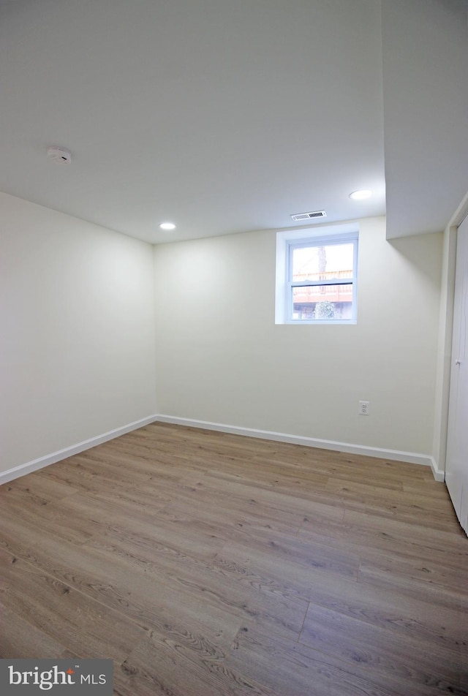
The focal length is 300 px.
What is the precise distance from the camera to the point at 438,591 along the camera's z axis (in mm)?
1540

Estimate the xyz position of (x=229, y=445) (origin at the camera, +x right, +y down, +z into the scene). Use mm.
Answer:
(-54, 1116, 3484)

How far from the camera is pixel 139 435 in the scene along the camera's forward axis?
3.80m

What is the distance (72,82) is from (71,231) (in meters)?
1.97

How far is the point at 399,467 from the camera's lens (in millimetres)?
2922

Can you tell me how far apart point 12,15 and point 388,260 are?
119 inches

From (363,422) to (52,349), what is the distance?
3.25 metres

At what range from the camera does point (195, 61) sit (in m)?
1.27

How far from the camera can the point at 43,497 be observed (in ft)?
7.91

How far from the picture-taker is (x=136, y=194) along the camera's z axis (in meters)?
2.56

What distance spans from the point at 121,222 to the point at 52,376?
1.76 metres

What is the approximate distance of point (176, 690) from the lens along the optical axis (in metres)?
1.12

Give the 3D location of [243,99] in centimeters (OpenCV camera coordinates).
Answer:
(4, -120, 147)

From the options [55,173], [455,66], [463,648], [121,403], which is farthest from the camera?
[121,403]

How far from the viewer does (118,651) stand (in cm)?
126

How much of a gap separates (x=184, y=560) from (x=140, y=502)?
0.74 m

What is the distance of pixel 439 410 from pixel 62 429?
143 inches

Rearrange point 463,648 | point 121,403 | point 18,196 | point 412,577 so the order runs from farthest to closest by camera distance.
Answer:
point 121,403
point 18,196
point 412,577
point 463,648

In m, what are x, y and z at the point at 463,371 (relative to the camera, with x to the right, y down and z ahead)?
(1.59, 0.16, 2.11)

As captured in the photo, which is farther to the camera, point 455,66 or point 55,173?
point 55,173

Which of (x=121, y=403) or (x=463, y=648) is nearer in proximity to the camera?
(x=463, y=648)

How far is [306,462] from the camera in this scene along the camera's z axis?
9.98ft

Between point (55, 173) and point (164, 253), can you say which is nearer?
point (55, 173)
